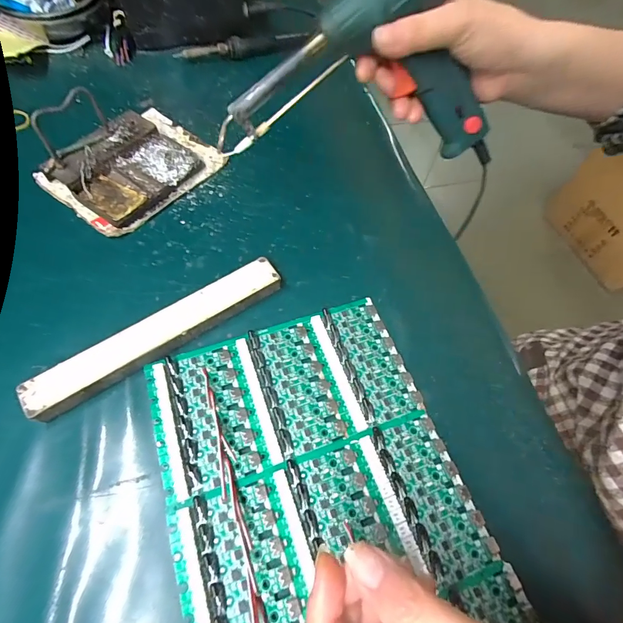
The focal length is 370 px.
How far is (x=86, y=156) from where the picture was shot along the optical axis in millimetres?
352

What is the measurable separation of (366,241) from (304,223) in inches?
2.52

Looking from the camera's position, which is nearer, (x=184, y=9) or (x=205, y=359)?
(x=205, y=359)

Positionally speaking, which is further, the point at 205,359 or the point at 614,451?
the point at 205,359

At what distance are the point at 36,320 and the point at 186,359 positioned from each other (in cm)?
12.8

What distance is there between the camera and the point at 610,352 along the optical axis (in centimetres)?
28.4

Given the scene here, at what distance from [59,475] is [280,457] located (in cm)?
14.6

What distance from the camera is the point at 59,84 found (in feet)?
1.43

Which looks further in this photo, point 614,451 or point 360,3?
point 360,3

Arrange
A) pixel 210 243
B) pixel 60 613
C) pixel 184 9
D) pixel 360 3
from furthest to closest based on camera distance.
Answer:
pixel 184 9 > pixel 210 243 > pixel 360 3 > pixel 60 613

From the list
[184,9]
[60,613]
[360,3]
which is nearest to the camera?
[60,613]

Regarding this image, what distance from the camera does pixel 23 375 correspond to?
27.2 cm

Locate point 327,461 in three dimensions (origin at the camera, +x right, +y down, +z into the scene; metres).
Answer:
(0.011, 0.104, 0.256)

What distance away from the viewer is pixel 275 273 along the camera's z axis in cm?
31.2

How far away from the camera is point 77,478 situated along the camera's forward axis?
243 mm

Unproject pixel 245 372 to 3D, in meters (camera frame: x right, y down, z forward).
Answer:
(-0.050, 0.047, 0.282)

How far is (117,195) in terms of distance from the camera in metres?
0.35

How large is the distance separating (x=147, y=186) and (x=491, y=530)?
0.40 m

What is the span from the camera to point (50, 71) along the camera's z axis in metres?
0.44

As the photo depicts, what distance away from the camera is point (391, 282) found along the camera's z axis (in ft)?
1.09

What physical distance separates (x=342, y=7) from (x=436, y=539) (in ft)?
1.15

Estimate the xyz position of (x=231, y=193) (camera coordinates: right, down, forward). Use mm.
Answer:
(-81, -120, 374)

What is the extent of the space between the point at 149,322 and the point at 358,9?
0.855ft
